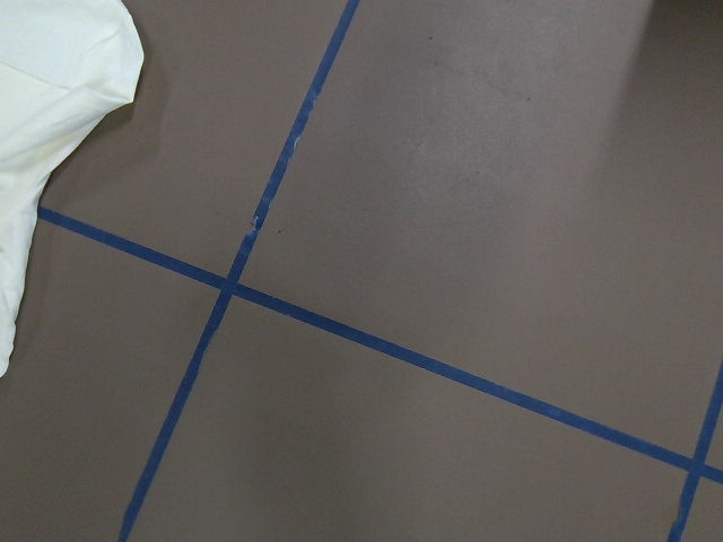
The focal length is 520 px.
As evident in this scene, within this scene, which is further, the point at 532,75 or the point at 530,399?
the point at 532,75

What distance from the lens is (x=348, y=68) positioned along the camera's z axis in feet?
1.484

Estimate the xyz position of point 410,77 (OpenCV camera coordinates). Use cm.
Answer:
(4.1, -16.6, 45.1)

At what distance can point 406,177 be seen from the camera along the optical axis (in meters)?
0.440

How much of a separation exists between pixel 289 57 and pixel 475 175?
0.190 m

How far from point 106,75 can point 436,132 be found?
11.34 inches

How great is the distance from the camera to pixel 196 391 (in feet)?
1.365

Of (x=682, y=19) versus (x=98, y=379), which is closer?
(x=98, y=379)

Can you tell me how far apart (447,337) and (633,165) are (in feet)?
0.708

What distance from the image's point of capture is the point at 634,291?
1.407 feet

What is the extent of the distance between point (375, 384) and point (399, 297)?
72 millimetres

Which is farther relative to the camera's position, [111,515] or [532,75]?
[532,75]

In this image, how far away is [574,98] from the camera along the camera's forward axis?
0.450 m

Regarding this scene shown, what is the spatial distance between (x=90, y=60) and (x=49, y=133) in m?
0.081

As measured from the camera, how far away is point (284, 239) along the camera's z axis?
43.2cm

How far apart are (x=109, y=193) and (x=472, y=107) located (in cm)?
31.6

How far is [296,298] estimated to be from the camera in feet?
1.398

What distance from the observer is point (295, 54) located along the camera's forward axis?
0.454 m

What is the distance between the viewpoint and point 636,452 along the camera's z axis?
1.355 ft

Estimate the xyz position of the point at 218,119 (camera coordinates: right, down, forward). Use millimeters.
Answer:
(-123, -128, 446)

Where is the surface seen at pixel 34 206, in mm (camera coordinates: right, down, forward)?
(-271, -52, 429)
